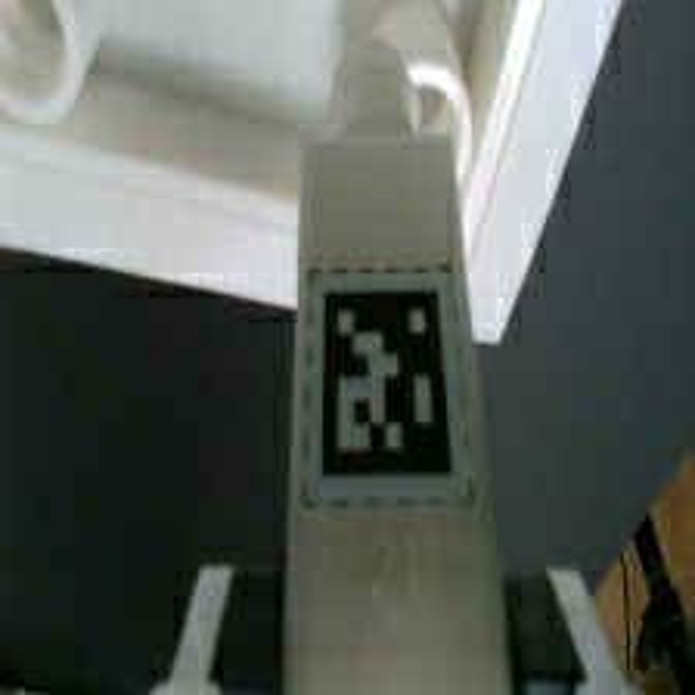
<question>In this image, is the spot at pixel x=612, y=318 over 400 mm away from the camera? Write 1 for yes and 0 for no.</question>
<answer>0</answer>
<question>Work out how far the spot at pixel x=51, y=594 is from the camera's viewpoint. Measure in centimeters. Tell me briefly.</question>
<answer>In camera coordinates, the spot at pixel x=51, y=594 has a depth of 30.7 cm.</answer>
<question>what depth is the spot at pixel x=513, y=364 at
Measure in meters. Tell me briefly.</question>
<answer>From where the picture was taken, the spot at pixel x=513, y=364 is about 0.237 m away.</answer>
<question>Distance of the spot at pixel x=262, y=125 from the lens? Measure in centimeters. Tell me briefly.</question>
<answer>Measured from the camera, the spot at pixel x=262, y=125 is 17.2 cm away.</answer>
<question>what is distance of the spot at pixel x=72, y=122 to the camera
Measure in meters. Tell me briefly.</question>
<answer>In camera coordinates, the spot at pixel x=72, y=122 has a depth of 0.150 m.</answer>
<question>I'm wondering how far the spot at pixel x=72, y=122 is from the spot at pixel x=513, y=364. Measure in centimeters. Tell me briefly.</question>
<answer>From the spot at pixel x=513, y=364 to the spot at pixel x=72, y=122 it is 19.0 cm.</answer>
